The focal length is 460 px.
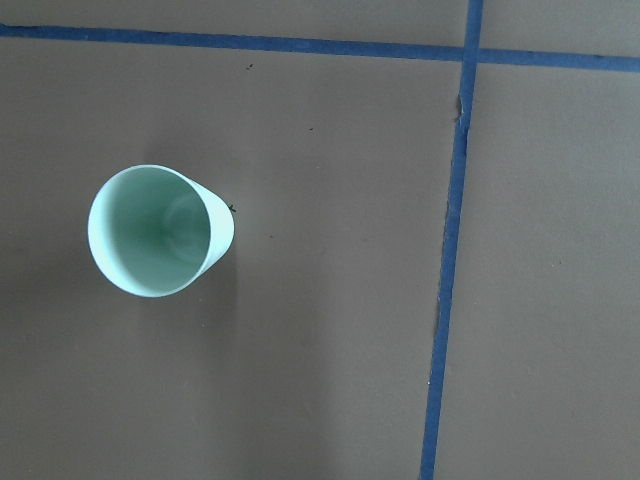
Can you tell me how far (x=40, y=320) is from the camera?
1.203 ft

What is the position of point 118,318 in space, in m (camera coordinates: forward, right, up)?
(0.362, -0.159, -0.063)

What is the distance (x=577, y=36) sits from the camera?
12.75 inches

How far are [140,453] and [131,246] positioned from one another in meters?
0.176

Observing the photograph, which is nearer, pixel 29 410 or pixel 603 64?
pixel 603 64

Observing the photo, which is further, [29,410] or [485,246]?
[29,410]

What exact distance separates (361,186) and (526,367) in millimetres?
180

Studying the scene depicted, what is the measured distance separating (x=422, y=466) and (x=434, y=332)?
0.104 metres

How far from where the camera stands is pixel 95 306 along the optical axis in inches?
14.27

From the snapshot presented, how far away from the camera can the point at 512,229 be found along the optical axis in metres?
0.335

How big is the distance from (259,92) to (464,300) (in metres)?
0.216

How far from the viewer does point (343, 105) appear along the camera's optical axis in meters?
0.339

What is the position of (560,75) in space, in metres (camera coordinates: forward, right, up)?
(0.326, 0.169, 0.115)

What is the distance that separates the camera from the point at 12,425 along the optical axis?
37.4 centimetres

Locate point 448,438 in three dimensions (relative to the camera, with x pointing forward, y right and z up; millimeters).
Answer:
(348, 96, -151)

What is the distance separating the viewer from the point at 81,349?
36.5cm

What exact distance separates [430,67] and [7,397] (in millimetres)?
419

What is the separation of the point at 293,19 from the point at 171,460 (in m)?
0.351

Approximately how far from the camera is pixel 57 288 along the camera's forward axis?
0.364 meters

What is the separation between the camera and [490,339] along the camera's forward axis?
13.42 inches

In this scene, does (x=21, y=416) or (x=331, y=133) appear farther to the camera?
(x=21, y=416)
